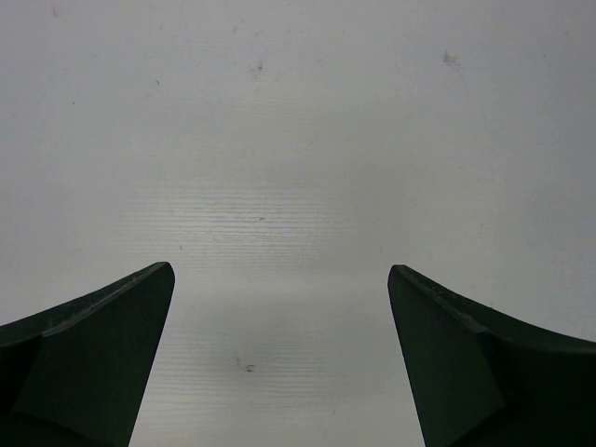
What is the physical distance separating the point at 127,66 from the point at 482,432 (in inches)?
14.53

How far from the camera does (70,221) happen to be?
307 mm

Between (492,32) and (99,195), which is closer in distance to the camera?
(99,195)

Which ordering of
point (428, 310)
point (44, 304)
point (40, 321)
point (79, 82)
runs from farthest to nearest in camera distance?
point (79, 82) > point (44, 304) > point (428, 310) > point (40, 321)

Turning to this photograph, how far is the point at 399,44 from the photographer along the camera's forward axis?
0.360 metres

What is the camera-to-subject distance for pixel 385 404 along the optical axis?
317mm

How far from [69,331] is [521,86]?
43.9 centimetres

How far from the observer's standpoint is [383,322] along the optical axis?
1.067 feet

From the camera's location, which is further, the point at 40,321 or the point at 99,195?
the point at 99,195

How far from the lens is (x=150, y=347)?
128 mm

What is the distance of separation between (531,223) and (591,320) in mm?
110

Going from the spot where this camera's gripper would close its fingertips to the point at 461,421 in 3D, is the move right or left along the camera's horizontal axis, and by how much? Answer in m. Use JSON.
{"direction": "right", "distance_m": 0.046}

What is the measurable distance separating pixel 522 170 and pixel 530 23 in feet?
0.530

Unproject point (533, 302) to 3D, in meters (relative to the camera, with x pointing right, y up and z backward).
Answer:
(0.228, -0.069, -0.343)

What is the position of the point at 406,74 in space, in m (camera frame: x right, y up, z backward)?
(0.111, 0.152, -0.357)

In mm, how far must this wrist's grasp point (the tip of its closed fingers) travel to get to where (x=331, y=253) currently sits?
182

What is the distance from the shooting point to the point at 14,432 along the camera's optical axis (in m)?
0.070

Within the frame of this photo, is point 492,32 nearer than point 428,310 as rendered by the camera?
No

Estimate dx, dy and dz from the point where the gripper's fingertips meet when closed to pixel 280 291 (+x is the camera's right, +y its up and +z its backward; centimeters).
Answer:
(-0.6, -3.8, -16.9)

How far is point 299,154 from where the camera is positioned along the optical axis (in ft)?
1.100

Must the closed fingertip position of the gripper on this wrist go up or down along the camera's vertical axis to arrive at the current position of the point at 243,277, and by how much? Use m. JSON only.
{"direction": "down", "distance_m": 0.024}

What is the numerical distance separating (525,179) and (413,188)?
0.118 meters

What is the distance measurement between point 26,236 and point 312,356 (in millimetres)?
262

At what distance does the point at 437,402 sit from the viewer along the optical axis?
100mm

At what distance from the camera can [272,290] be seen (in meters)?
0.318

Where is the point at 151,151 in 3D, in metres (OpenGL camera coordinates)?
(-0.126, 0.069, -0.321)

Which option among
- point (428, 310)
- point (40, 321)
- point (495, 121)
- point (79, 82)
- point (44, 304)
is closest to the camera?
point (40, 321)
